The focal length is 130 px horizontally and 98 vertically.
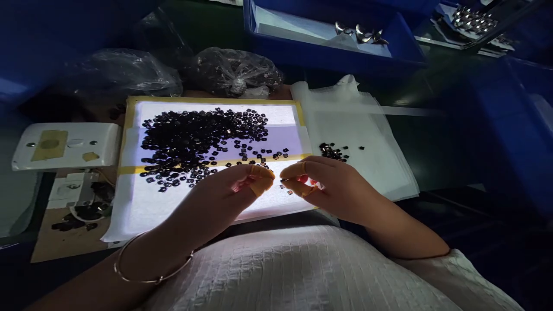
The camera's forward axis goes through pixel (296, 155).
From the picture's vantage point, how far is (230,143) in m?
0.244

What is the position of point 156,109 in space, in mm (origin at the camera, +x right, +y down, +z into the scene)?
(-243, -106, 234)

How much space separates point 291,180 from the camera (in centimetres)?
16.8

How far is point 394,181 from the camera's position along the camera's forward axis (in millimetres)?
343

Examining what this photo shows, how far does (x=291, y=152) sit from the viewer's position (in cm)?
26.0

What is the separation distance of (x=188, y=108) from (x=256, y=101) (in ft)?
0.406

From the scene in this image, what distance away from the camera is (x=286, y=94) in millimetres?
336

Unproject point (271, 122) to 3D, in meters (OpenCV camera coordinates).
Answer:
(-0.050, -0.089, 0.272)

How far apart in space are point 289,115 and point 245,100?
101 mm

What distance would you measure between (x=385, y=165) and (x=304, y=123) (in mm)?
259

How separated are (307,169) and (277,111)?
8.11 inches

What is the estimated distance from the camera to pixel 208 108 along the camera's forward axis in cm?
25.1

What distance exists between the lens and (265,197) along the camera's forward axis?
0.751 ft

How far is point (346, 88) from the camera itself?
1.289ft

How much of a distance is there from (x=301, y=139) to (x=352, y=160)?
152mm

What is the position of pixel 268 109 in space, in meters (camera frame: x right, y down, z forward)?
(-0.058, -0.126, 0.279)

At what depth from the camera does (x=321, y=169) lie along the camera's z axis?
139 millimetres
